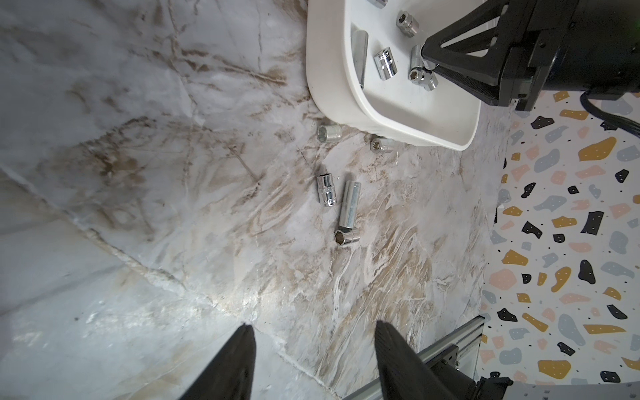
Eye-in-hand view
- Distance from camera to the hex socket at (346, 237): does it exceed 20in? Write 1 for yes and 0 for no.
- 0
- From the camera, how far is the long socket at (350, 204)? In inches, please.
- 9.3in
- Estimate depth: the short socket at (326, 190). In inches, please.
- 8.5in
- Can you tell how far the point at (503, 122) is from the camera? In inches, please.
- 21.4in
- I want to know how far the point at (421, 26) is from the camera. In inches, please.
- 11.2in
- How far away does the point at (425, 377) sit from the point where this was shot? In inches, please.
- 2.5in
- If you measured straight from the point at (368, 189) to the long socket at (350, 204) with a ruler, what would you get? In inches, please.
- 1.9in
